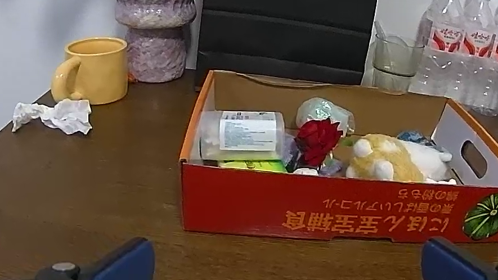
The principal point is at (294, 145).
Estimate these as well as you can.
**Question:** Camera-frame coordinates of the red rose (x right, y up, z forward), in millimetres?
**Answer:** (32, -1, 451)

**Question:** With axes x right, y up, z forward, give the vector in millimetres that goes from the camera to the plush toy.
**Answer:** (105, -20, 407)

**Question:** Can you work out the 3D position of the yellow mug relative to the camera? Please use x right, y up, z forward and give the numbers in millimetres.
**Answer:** (-270, 93, 534)

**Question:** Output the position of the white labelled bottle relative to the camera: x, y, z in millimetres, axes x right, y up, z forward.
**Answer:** (-47, 6, 413)

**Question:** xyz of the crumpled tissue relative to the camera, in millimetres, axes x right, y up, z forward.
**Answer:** (-301, 27, 479)

